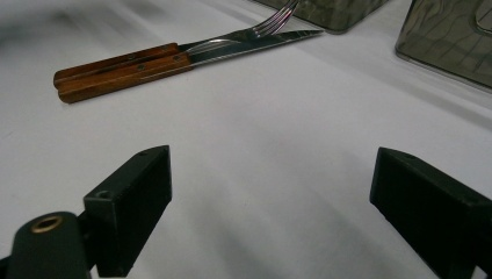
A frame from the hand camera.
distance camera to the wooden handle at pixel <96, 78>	18.6 centimeters
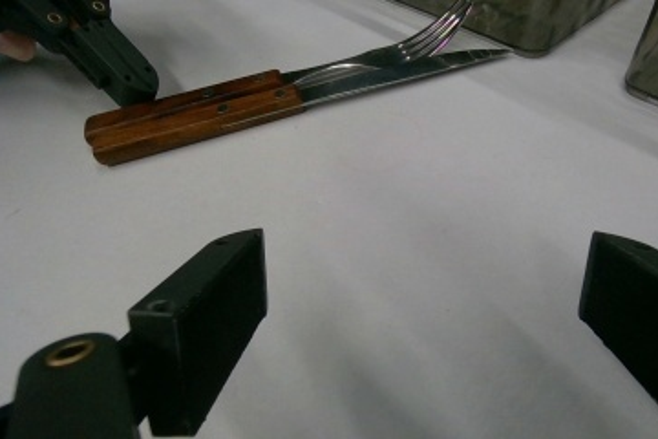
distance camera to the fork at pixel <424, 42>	21.2 centimeters
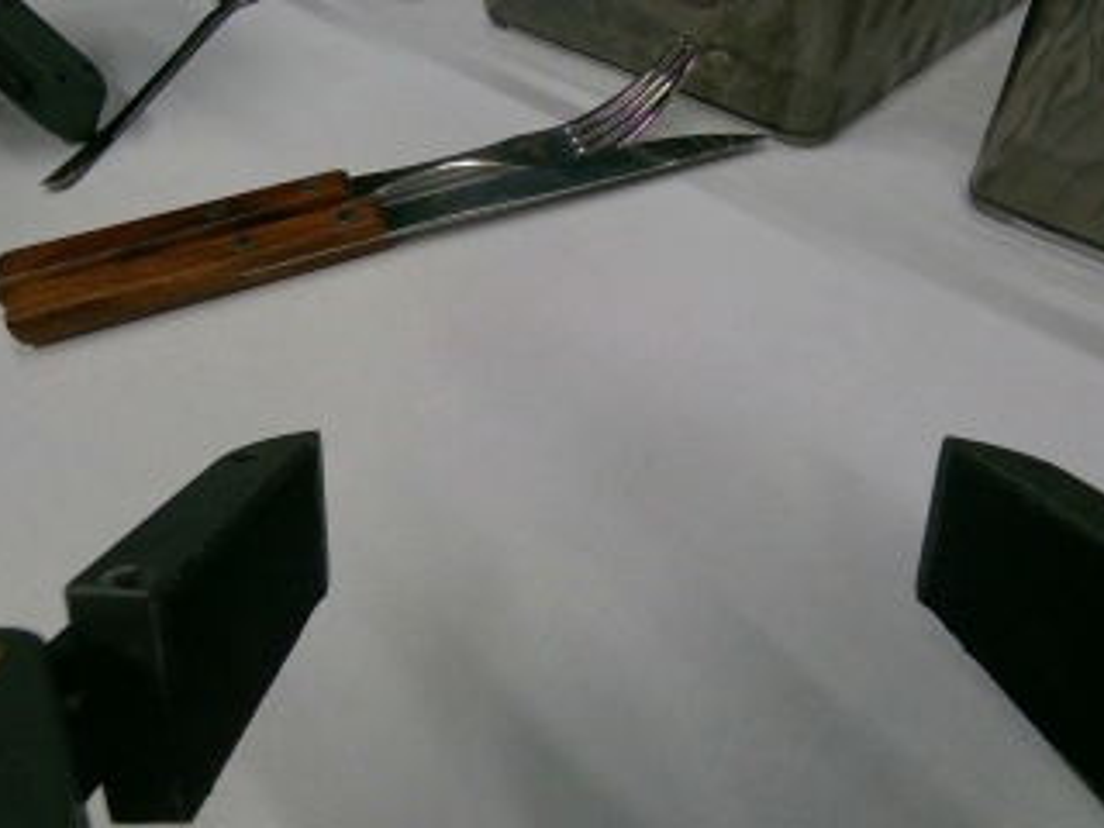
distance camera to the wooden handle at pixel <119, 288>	18.8 centimeters
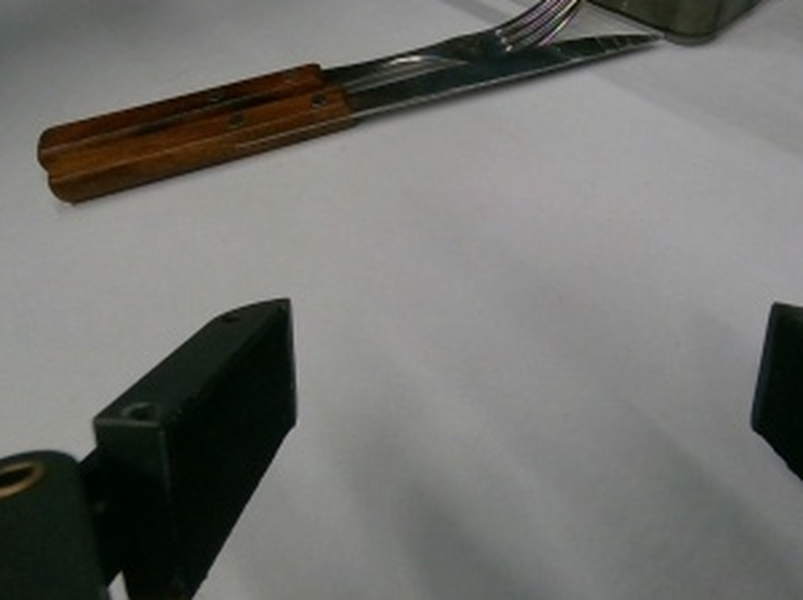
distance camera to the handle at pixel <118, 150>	18.4 centimeters
